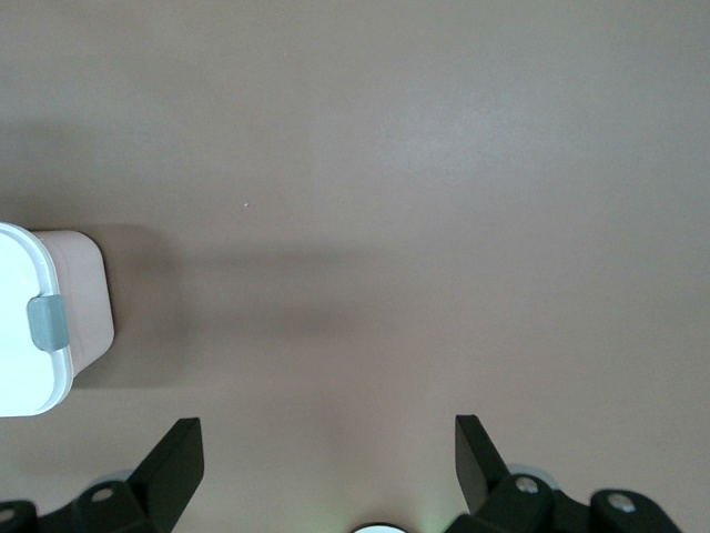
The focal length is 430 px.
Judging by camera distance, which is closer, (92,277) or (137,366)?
(92,277)

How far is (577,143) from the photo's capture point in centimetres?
57.1

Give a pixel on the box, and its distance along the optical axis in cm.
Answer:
(89,300), 58.6 cm

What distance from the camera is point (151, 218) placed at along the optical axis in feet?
2.059

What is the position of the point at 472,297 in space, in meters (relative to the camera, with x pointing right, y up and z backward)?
(0.166, -0.042, -0.621)

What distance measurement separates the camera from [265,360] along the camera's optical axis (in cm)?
66.0

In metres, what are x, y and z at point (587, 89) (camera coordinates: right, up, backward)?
(0.301, 0.234, -0.557)

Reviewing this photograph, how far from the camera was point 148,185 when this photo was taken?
0.619 metres

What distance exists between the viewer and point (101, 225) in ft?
2.081

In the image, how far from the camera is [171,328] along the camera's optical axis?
65.9cm

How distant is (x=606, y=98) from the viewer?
0.558m

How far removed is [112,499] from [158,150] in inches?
23.53

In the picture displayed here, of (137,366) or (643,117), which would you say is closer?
(643,117)

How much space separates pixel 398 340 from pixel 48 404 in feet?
1.519

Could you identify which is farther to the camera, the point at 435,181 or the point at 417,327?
the point at 417,327

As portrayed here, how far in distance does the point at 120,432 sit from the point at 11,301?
1.018 feet

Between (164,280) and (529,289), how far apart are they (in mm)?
538

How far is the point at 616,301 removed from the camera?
1.997 feet
